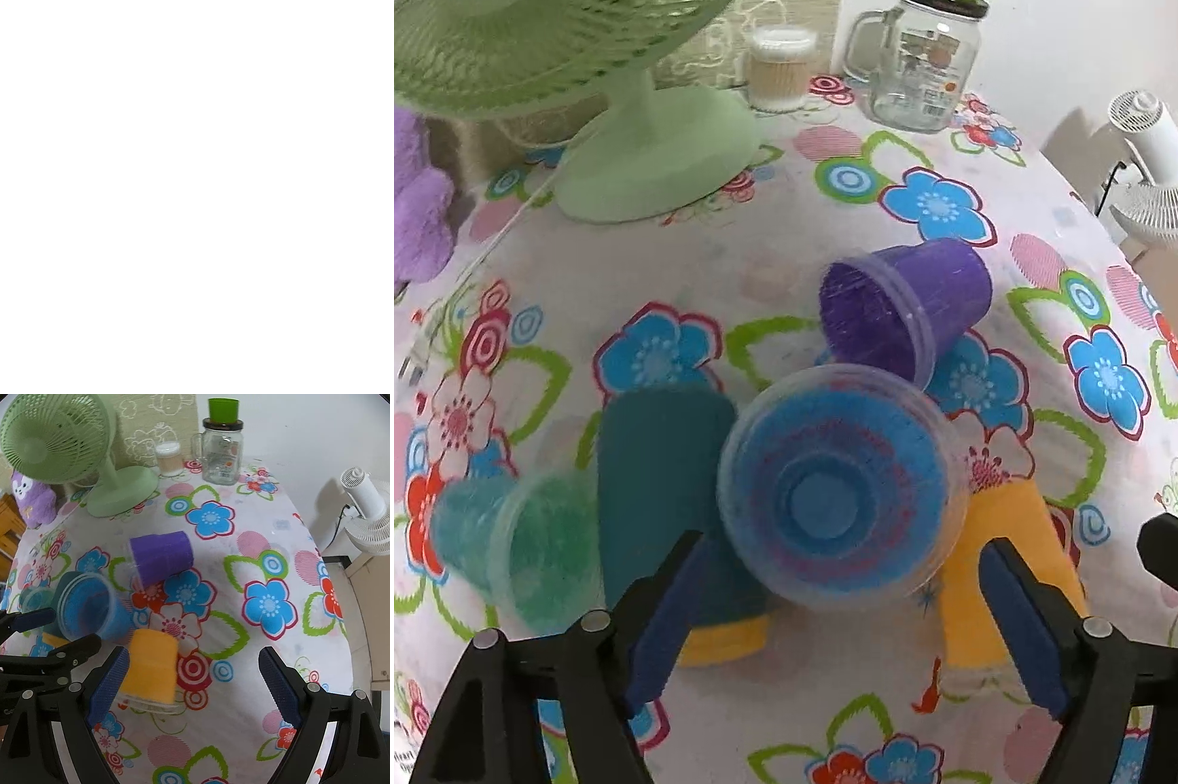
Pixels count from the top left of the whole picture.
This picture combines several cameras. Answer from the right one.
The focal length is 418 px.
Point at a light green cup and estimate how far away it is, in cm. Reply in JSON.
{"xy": [520, 550], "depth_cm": 13.4}
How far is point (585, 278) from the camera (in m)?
0.218
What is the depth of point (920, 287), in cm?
16.3
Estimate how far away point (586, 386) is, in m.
0.199
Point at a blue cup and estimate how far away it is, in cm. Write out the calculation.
Pixel: (831, 489)
Edges: (828, 363), (855, 603)
Span in the image = √((855 - 828)² + (603 - 363)²) = 242 px
True span ≈ 7.4 cm
Depth = focal length × true span / span in the image = 418 × 7.4 / 242 = 12.8 cm
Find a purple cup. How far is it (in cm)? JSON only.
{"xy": [906, 305], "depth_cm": 15.3}
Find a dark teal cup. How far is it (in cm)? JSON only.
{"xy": [654, 469], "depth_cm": 14.3}
